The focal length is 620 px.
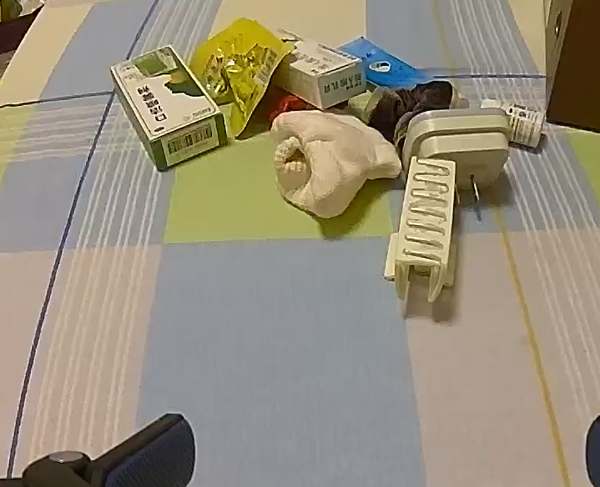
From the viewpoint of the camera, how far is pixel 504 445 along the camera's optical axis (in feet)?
0.965

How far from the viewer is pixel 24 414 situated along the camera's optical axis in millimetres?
323

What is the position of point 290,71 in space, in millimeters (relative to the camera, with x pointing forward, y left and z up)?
(440, 9, 124)

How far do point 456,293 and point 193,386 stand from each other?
0.160 m

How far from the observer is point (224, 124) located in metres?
0.473

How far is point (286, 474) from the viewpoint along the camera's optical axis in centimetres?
29.5

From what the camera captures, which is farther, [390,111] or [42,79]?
[42,79]

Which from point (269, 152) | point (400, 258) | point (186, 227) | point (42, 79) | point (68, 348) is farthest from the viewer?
point (42, 79)

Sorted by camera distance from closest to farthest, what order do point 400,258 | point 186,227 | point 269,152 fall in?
point 400,258, point 186,227, point 269,152

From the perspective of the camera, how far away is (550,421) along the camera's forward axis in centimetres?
30.0

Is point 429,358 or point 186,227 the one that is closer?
point 429,358

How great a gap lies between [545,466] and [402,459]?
0.074 metres

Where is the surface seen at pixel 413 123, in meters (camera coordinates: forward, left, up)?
(0.374, -0.068, 0.074)

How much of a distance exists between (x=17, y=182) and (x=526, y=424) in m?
0.398

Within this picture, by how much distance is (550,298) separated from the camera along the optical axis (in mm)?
350

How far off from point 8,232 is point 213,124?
0.168 metres

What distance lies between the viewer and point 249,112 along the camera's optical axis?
0.453m

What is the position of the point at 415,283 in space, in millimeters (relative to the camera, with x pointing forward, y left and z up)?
(365, -68, -23)

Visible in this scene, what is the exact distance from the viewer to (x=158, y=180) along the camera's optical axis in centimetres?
43.8

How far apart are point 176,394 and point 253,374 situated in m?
0.044

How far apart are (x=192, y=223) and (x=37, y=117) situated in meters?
0.208

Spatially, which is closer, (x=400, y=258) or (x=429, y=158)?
(x=400, y=258)

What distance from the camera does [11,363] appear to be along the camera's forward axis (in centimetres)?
34.6
